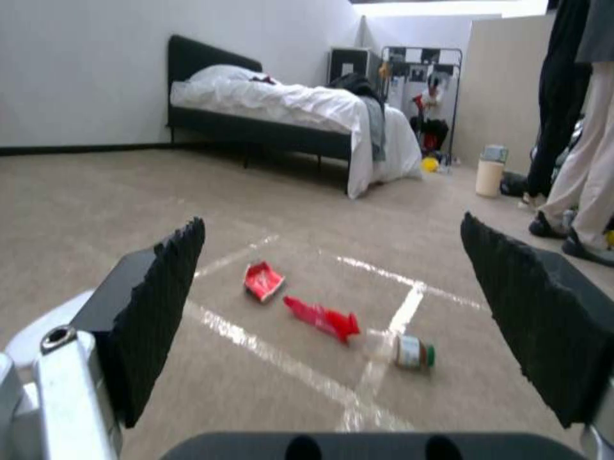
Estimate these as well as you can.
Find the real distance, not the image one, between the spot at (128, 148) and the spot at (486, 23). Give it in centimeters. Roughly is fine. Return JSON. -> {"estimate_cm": 536}
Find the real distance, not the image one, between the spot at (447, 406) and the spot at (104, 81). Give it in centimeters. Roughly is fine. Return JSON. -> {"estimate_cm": 294}
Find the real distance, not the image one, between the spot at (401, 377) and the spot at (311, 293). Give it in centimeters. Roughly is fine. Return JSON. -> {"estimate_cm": 37}
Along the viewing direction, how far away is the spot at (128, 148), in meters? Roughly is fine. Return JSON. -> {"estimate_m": 2.76}
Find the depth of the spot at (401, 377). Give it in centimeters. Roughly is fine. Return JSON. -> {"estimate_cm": 71}
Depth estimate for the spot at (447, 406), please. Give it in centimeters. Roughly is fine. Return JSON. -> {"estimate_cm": 65}
